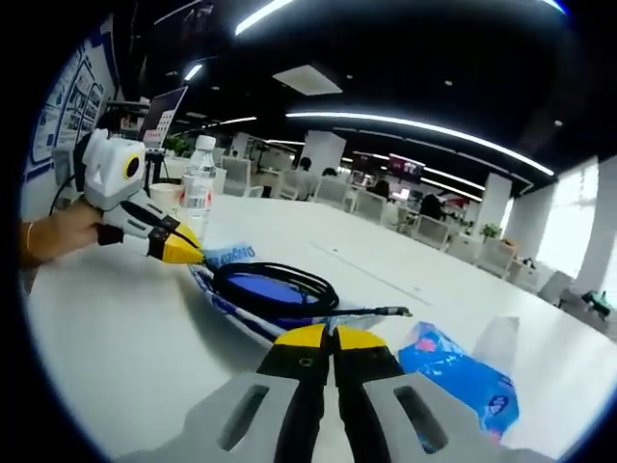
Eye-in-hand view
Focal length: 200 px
point (x=359, y=222) camera distance: 1.00 metres
point (x=207, y=127) to point (x=450, y=183) dist: 6.72 metres
camera range to point (x=429, y=231): 2.40 metres
Euclidean distance point (x=468, y=214) to point (x=414, y=256): 4.71 metres
point (x=414, y=256) depth: 0.66 metres
3D distance between point (x=429, y=231) and point (x=356, y=379): 2.68 metres
distance camera to point (x=468, y=214): 4.11 metres
proximity winner point (x=450, y=183) vs point (x=356, y=379): point (x=356, y=379)
